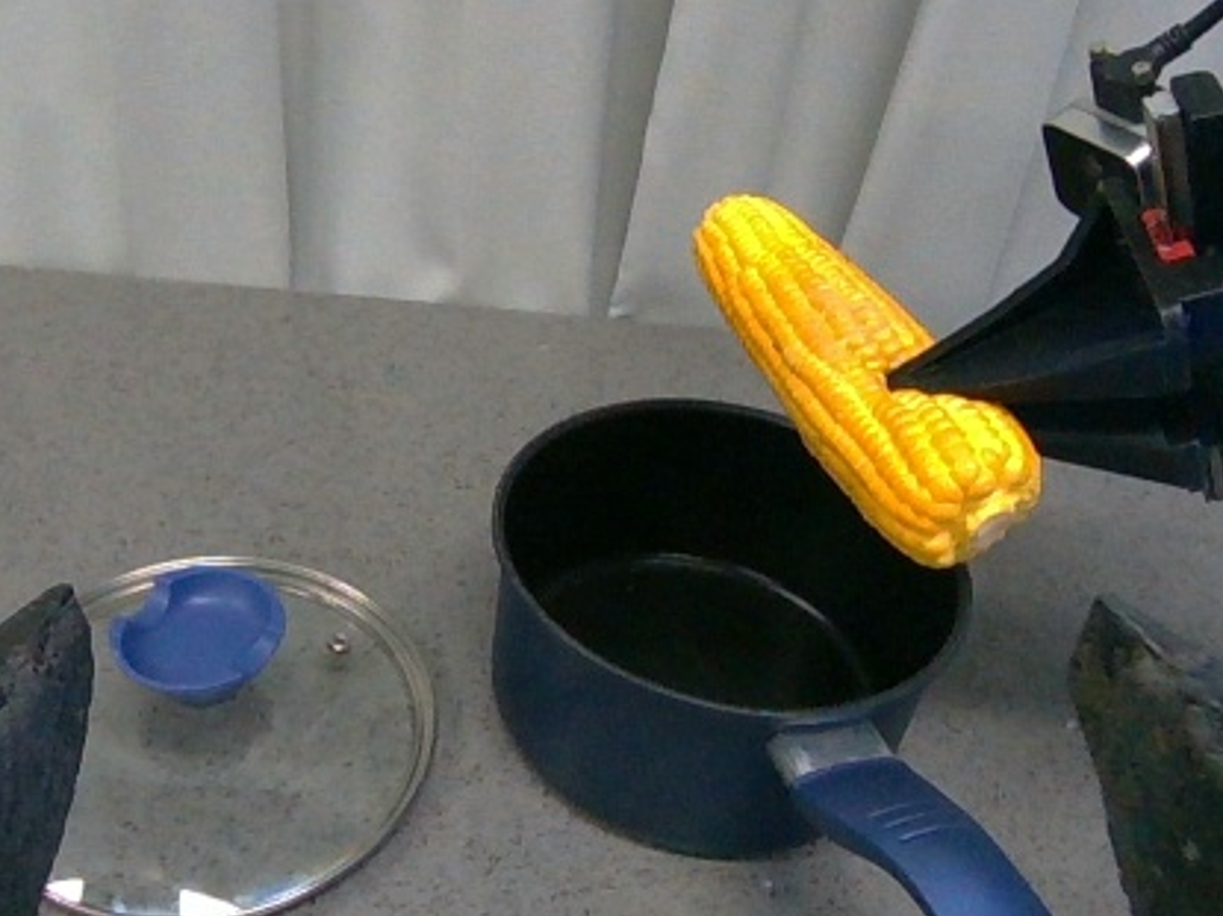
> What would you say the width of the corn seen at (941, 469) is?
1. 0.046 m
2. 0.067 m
1
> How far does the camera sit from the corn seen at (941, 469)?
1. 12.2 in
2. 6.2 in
1
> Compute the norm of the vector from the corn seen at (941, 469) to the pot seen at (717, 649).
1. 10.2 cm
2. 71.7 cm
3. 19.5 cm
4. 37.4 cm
3
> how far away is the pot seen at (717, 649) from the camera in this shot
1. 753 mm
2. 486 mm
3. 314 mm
2
